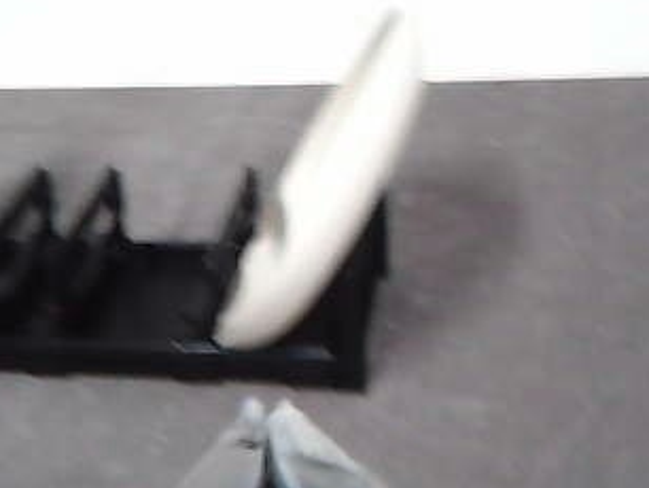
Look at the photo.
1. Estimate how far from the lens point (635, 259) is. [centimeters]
56.7 cm
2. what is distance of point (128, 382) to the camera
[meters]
0.512 m
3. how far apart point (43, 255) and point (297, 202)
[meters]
0.210 m
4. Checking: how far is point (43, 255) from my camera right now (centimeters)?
56.6 cm
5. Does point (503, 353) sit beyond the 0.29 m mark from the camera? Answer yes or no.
Yes
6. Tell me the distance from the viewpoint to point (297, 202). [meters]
0.429 m
